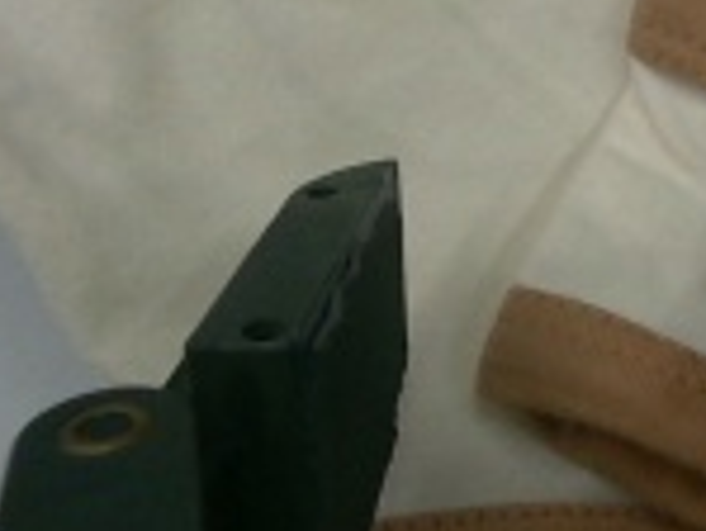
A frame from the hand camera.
In camera coordinates, the spot at pixel <533, 376> has a depth of 98 millimetres.
The spot at pixel <68, 87> is at a depth of 113 millimetres.
The segment joining the spot at pixel <670, 481> and the spot at pixel <310, 87> has a length of 61 millimetres.
In this image, the depth of the spot at pixel <670, 481> is roughly 93 millimetres.
From the look of it, the spot at pixel <310, 87> is 122 millimetres from the camera.
When the spot at pixel <73, 11> and the spot at pixel <281, 500> are compared by distance to the camera, the closer is the spot at pixel <281, 500>.
